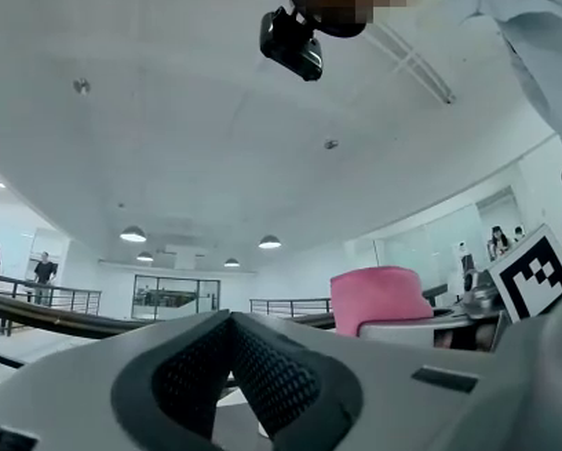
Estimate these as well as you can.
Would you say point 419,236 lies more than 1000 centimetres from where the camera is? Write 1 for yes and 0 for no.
0
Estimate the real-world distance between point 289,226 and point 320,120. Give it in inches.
About 142 inches, straight-line.
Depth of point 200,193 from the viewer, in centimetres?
Looks like 438 centimetres.
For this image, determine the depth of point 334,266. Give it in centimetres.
The depth is 554 centimetres.
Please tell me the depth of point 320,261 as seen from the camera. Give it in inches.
Estimated at 234 inches.
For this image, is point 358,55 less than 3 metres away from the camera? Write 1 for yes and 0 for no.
1
